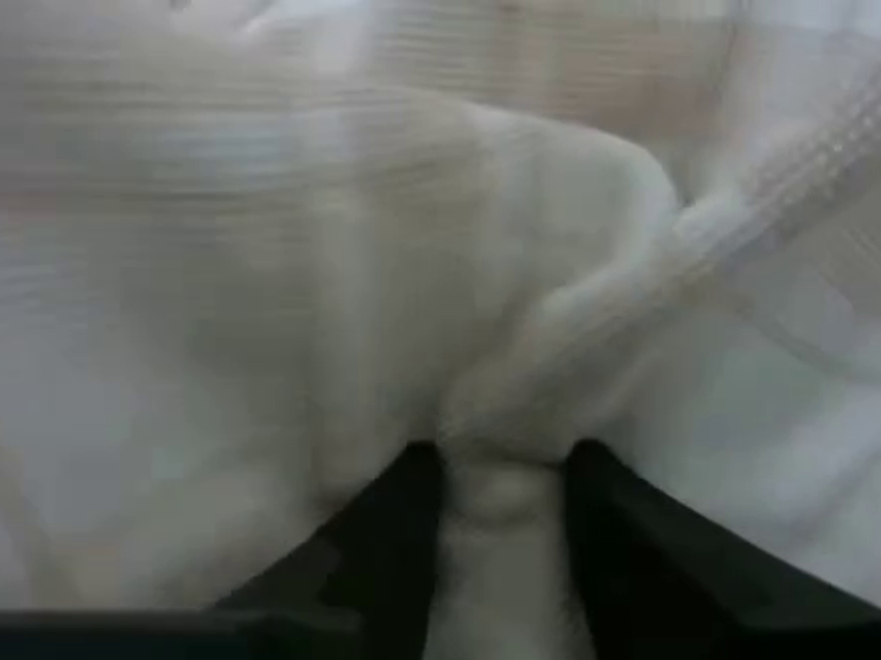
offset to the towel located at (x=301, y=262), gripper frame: Left: 1.3 inches; up: 1.4 inches; forward: 0.2 inches.
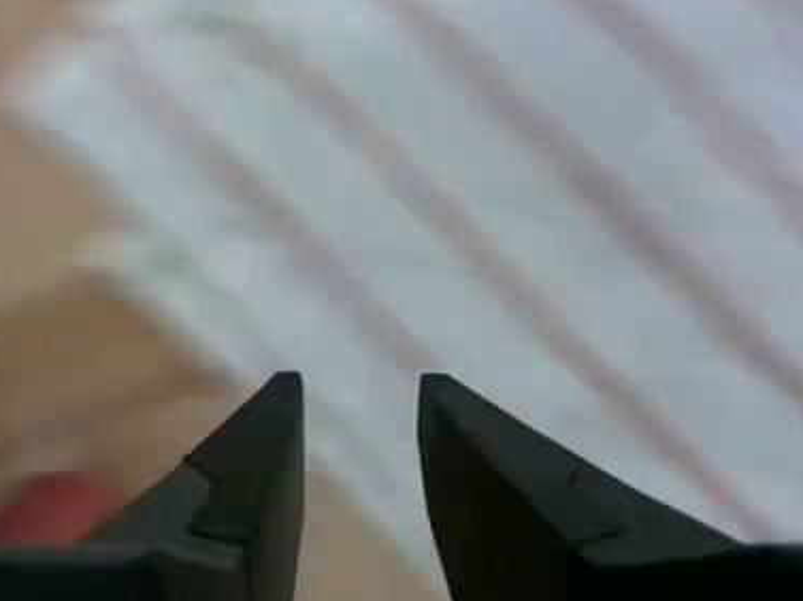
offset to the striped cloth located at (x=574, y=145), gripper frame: Right: 2.5 inches; up: 1.0 inches; forward: 3.6 inches.
